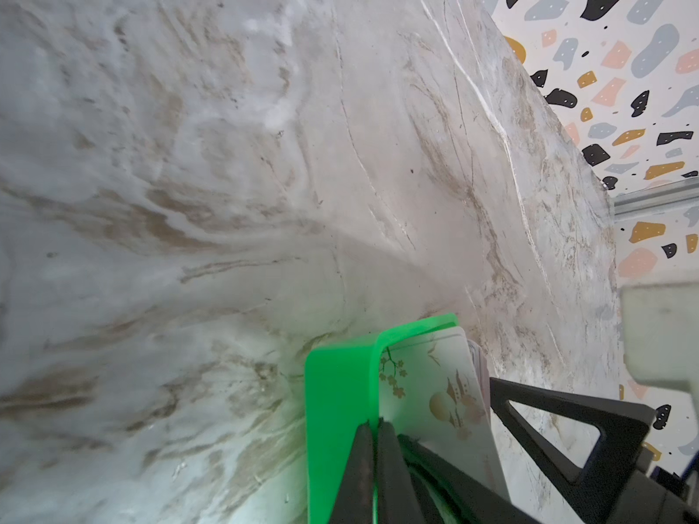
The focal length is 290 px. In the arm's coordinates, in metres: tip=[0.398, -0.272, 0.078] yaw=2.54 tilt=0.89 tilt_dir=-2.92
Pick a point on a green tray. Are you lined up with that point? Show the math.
Green tray: at (348, 391)
Where the gripper would land, going straight down: (333, 427)
Error right in the picture ≈ 0.000 m
Error up in the picture ≈ 0.013 m
Picture right, in the arm's axes = (cos(yaw), sin(yaw)) = (cos(2.54), sin(2.54)) = (-0.824, 0.566)
Picture up, in the arm's axes = (-sin(yaw), cos(yaw)) = (-0.566, -0.824)
Move = error right × picture right + error up × picture up = 0.000 × (-0.824, 0.566) + 0.013 × (-0.566, -0.824) = (-0.007, -0.011) m
New position = tip + move = (0.398, -0.272) + (-0.007, -0.011) = (0.391, -0.283) m
Length of the move = √((-0.007)² + (-0.011)²) = 0.013 m
Lined up (within 0.02 m)? 0.013 < 0.02, so yes
